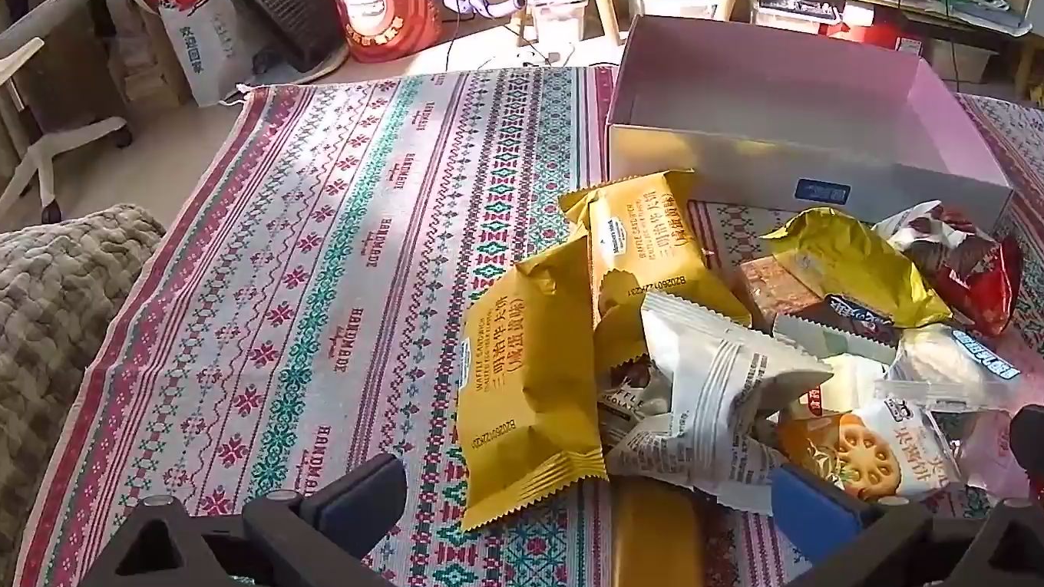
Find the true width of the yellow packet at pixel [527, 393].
Around 5.1 centimeters across.
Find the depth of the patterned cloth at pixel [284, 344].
Roughly 26.9 centimeters from the viewpoint.
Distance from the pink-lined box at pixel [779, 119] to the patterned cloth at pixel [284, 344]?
About 36.1 centimeters apart.
